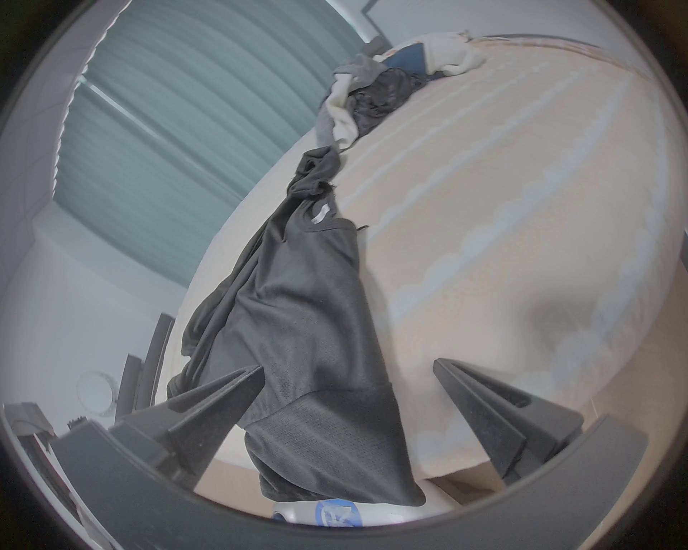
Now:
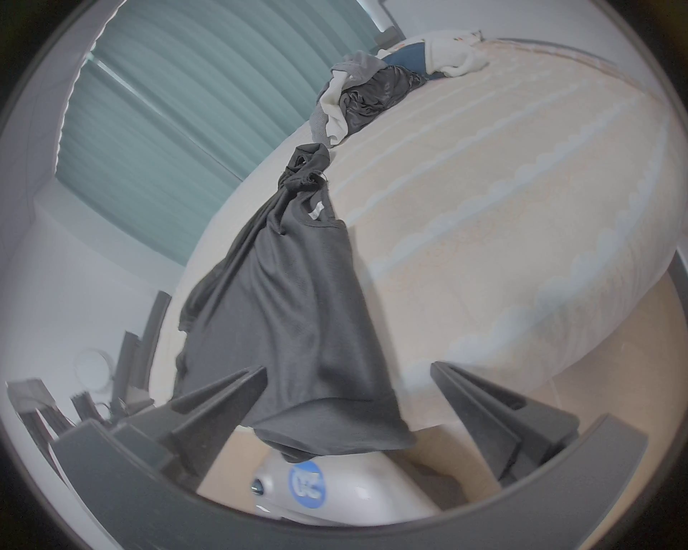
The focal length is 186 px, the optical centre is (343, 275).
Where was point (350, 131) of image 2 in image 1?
[360, 133]
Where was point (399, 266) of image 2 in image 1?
[465, 260]
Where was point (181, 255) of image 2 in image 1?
[183, 277]
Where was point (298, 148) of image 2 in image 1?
[305, 154]
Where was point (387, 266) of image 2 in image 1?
[450, 262]
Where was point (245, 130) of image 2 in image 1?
[243, 148]
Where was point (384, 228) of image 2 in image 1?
[432, 221]
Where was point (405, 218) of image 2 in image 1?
[454, 207]
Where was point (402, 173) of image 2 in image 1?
[434, 164]
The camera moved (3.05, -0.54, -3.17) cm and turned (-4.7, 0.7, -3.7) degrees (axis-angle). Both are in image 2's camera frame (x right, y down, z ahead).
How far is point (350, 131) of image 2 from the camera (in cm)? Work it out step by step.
Same point in image 1: (360, 133)
Lens distortion: too large to triangulate
Depth by eye ~ 31.4 cm
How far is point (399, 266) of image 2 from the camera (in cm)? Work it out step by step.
Same point in image 1: (465, 260)
Lens distortion: too large to triangulate
Depth by eye ~ 12.6 cm
